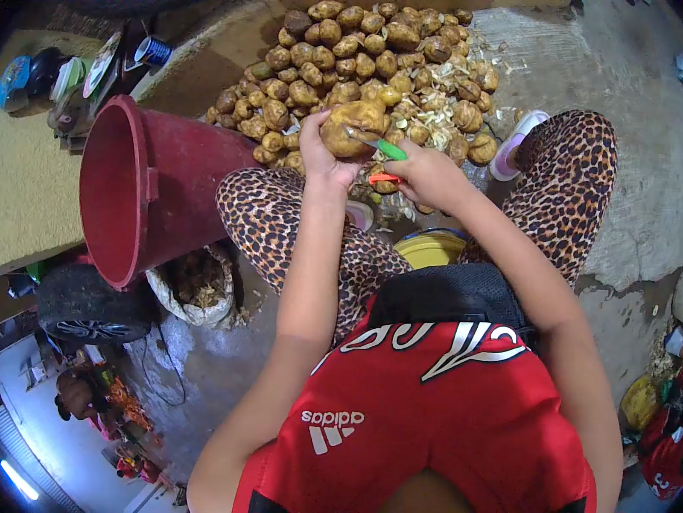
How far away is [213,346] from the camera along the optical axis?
1083 millimetres

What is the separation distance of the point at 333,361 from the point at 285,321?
0.117m

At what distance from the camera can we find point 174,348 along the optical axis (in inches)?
46.44

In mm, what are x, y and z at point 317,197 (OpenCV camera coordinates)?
(-30, -72, 318)

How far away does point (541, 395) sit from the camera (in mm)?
145

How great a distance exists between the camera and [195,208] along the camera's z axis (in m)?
0.505

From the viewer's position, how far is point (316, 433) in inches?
6.82

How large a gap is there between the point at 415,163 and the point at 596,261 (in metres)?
0.819

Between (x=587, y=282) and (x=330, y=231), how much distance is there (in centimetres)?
91.7

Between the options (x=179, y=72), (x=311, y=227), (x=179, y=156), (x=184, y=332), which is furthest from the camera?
(x=184, y=332)

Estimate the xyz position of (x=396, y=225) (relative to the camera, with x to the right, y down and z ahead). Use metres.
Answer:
(0.165, -0.094, 0.777)

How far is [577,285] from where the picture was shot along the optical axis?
621 mm

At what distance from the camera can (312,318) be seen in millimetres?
329

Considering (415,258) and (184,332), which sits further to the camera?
(184,332)

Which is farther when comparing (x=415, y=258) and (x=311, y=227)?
(x=415, y=258)

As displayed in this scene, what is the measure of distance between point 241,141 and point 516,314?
79.6cm

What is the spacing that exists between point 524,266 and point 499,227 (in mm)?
59

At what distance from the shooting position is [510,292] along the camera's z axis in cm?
27.6

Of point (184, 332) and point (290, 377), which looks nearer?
point (290, 377)

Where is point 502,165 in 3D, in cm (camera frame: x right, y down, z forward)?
(41.8, -23.6, 56.6)

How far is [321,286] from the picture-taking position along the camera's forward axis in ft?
1.080

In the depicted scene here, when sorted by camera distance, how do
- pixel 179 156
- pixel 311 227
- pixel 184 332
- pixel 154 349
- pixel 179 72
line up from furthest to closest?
pixel 154 349, pixel 184 332, pixel 179 72, pixel 179 156, pixel 311 227

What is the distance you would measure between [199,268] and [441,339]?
2.999ft
